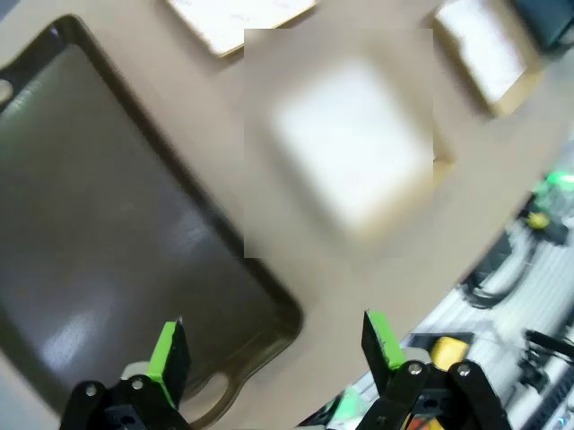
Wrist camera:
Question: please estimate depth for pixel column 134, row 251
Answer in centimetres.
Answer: 27.1 centimetres

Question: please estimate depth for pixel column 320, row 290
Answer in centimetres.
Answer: 31.2 centimetres

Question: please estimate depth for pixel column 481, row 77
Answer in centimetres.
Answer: 32.5 centimetres

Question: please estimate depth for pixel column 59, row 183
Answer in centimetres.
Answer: 25.2 centimetres

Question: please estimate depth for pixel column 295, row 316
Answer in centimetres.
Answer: 28.5 centimetres

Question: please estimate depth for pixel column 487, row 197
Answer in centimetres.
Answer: 34.5 centimetres

